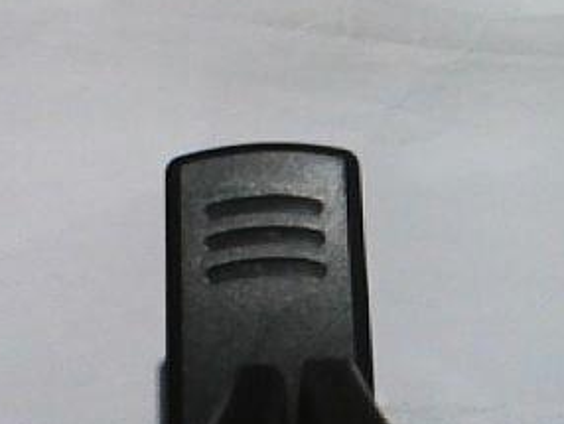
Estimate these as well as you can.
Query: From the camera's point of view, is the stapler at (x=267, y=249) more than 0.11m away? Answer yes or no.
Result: Yes
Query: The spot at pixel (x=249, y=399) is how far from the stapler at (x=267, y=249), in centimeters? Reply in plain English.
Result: distance from the stapler at (x=267, y=249) to the spot at pixel (x=249, y=399) is roughly 5.4cm
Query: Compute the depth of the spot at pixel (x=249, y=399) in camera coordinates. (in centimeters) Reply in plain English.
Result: From the lens, the spot at pixel (x=249, y=399) is about 10.6cm away.
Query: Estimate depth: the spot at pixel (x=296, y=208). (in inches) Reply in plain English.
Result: The spot at pixel (x=296, y=208) is at a depth of 6.2in.
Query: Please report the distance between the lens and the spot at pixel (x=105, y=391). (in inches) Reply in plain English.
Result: The z-distance from the camera to the spot at pixel (x=105, y=391) is 9.3in.
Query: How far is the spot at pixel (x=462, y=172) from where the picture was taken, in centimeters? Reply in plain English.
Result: The z-distance from the camera to the spot at pixel (x=462, y=172) is 26.5cm.
